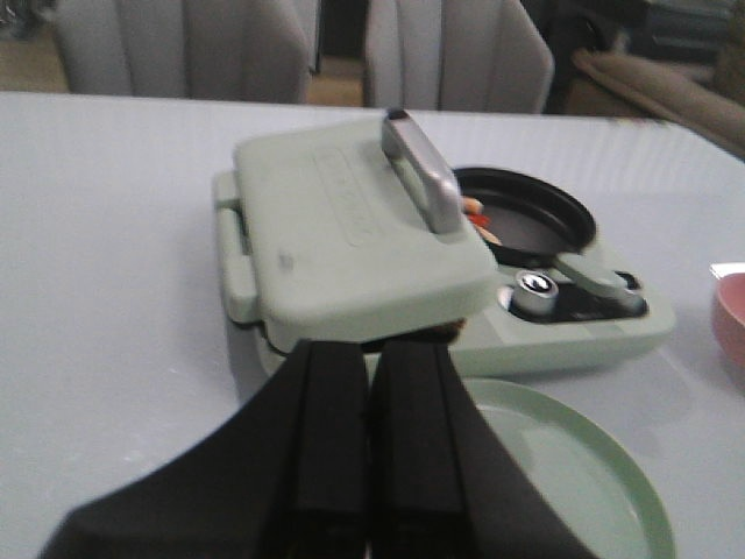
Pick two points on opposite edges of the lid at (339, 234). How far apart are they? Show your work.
Physical span ~ 15.0 cm
Edge pixels: (252, 251), (460, 211)
Apparent span = sqrt((460 - 252)**2 + (251 - 211)**2) = 212 px
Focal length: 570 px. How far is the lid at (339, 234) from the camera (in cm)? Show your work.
Distance from the camera = focal length * physical span / apparent span = 570 * 15.0 / 212 = 40.3 cm
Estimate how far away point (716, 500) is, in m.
0.40
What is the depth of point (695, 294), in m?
0.63
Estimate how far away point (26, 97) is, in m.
0.79
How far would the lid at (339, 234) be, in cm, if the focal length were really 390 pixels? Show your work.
Distance from the camera = focal length * physical span / apparent span = 390 * 15.0 / 212 = 27.6 cm
